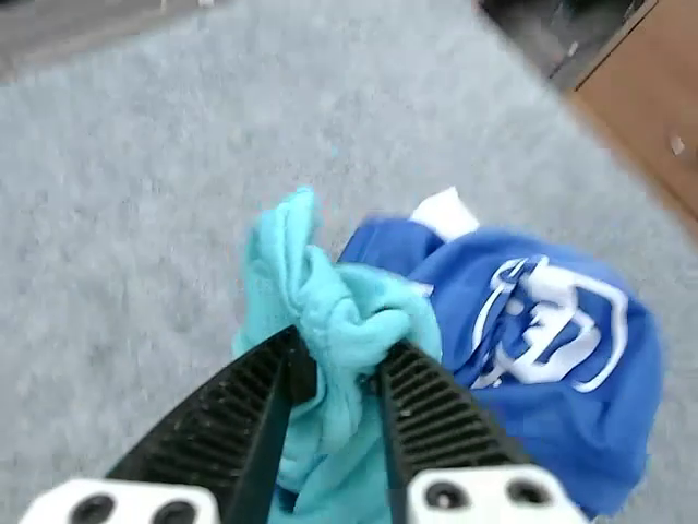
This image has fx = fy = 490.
Tell me how far it is between the surface at (31, 112) and the surface at (681, 20). 86.4 centimetres.
how far the surface at (223, 103) from the surface at (424, 126) 15.4 centimetres.
how far is it the surface at (670, 452) to the surface at (525, 87) 29.0 centimetres.
I need to know which is nearer the camera, the surface at (525, 87) or the surface at (31, 112). The surface at (31, 112).
Please tell me the depth of the surface at (670, 452) as seen from the camera. 31.1 centimetres.
What's the depth to the surface at (217, 212)? 32.7 centimetres.
Estimate the distance between the camera and the surface at (681, 20). 73.5 centimetres.
Can you tell how far the surface at (424, 126) is from the camera? 38.8 centimetres.
